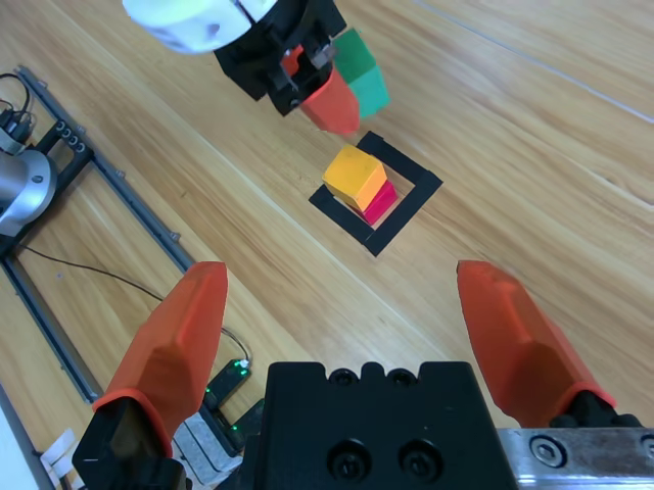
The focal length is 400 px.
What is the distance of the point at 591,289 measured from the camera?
345 mm

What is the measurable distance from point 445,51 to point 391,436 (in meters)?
0.463

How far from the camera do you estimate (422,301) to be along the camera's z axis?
1.263ft

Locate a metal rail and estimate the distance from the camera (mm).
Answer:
(131, 198), 505 mm

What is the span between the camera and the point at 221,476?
0.392 metres

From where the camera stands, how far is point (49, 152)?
58.6 cm

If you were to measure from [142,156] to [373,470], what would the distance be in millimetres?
559

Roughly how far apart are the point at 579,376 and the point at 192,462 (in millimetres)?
404

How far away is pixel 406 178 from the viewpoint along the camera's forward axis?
41.7cm

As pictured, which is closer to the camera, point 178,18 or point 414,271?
point 178,18

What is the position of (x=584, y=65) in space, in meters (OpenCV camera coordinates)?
(0.252, -0.184, 0.388)

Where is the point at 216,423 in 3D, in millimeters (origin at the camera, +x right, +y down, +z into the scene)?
(-111, 171, 401)

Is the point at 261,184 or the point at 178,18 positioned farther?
the point at 261,184

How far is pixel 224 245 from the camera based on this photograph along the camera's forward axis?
465 millimetres

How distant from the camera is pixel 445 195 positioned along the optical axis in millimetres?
401

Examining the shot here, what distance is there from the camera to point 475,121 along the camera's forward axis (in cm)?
40.9

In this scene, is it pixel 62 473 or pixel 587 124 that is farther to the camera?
pixel 62 473

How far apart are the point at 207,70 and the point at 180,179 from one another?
0.155 m
